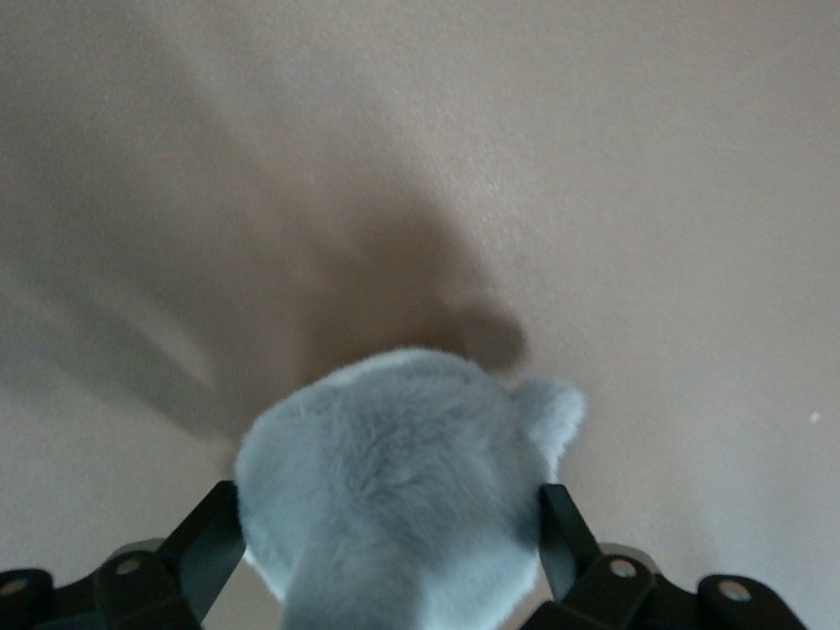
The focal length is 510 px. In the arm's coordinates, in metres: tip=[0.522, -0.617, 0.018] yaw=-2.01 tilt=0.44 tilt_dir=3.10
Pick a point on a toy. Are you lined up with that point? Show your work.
Toy: at (395, 474)
Where the gripper would land: (383, 461)
Error right in the image: about -0.001 m
Error up in the image: about 0.044 m (measured parallel to the ground, though from here the point appears below the landing spot)
Image right, in the arm's axes = (cos(yaw), sin(yaw)) = (cos(-2.01), sin(-2.01)) = (-0.425, -0.905)
Image up, in the arm's axes = (-sin(yaw), cos(yaw)) = (0.905, -0.425)
Move = error right * image right + error up * image up = -0.001 * (-0.425, -0.905) + 0.044 * (0.905, -0.425) = (0.040, -0.018) m
New position = tip + move = (0.522, -0.617) + (0.040, -0.018) = (0.562, -0.635) m
Distance to move = sqrt(0.040^2 + (-0.018)^2) = 0.044 m
Lined up (within 0.02 m)? 0.044 >= 0.02, so no
